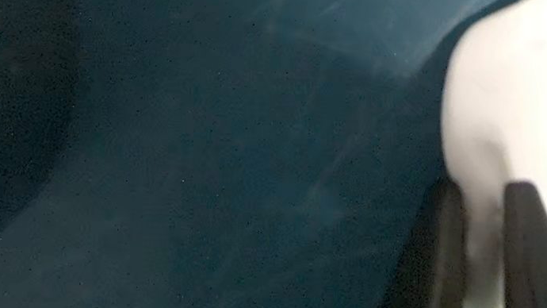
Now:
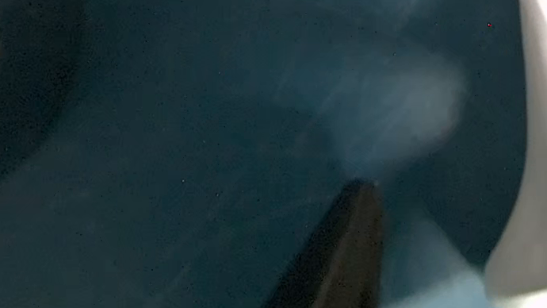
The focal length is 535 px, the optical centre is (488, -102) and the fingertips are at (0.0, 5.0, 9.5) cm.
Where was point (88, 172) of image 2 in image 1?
[82, 231]
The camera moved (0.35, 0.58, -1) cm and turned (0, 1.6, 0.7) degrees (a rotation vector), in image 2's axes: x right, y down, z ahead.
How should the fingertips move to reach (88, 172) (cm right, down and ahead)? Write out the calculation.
Match in image 1: (82, 231)
Lens distortion: small
With the camera's turn undone = (82, 231) rotated by (0, -1.6, -0.7) degrees = (62, 243)
Disparity in y = 243 - 172 = 71 px
Pixels from centre = 243 - (-102) = 345 px
Depth = (focal length × move down - pixels from centre × move ahead) / disparity = (535 × 0.58 - 345 × (-1)) / 71 = (310.3 - (-345)) / 71 = 655.3 / 71 = 9.2 cm
Right of the camera ≈ -6.9 cm
Down from the camera ≈ 4.4 cm
From the fingertips = (right, down, depth) - fingertips = (-6.9, 4.4, 9.2) - (0.0, 5.0, 9.5) = (-6.9, -0.6, -0.3) cm
Between the fingers? no
